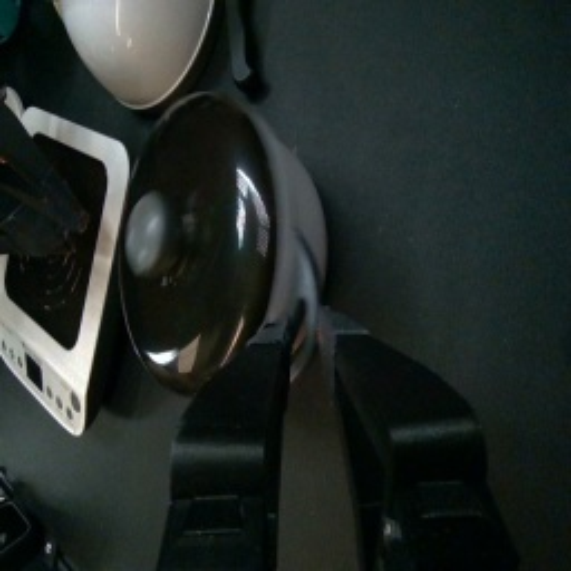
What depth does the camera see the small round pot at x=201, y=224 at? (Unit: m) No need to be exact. approximately 0.14 meters
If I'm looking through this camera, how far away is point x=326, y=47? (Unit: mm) approximately 219 millimeters
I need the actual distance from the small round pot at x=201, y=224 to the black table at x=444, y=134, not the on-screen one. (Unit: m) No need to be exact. approximately 0.13 meters
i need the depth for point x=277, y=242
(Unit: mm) approximately 135 millimeters
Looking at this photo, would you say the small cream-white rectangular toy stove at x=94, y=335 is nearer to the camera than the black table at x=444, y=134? nope
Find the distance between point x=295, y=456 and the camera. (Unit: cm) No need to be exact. approximately 21 centimeters
